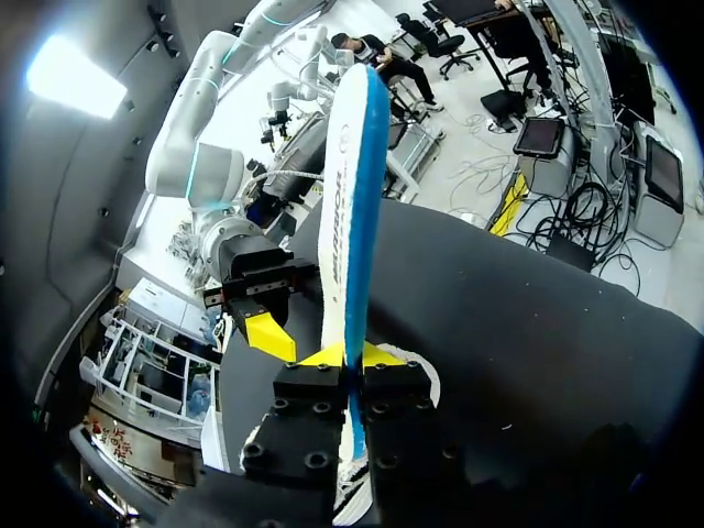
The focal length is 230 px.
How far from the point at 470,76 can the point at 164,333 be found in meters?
5.67

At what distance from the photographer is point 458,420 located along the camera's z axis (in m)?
0.14

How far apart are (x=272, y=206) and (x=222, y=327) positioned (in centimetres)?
289.0

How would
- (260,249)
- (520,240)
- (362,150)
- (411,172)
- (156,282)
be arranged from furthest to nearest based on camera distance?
(156,282), (411,172), (520,240), (260,249), (362,150)

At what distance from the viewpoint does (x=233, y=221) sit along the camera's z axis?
285mm

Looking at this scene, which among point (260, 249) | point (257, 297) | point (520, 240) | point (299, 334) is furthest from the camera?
point (520, 240)

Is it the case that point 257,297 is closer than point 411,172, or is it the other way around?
point 257,297

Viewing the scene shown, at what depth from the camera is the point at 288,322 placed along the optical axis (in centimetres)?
41.5

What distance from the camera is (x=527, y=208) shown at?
812 mm

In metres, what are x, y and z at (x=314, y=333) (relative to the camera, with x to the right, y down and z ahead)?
(-0.062, 0.116, 0.342)

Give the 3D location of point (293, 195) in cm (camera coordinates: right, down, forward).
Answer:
(-33.1, -34.4, 120.1)

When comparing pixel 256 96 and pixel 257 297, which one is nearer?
pixel 257 297

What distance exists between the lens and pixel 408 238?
0.29 metres

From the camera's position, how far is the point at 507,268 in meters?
0.18

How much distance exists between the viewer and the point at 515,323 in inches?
5.93

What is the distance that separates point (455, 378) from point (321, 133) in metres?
1.41

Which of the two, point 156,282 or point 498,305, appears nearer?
point 498,305

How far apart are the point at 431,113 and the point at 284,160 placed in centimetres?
179.1

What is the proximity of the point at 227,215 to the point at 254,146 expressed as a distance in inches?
168.31

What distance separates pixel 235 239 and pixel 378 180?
247mm

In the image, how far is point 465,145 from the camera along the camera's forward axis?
1441 millimetres

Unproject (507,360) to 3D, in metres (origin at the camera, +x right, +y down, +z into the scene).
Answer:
(0.121, 0.080, 0.141)

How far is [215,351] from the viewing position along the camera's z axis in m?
3.13
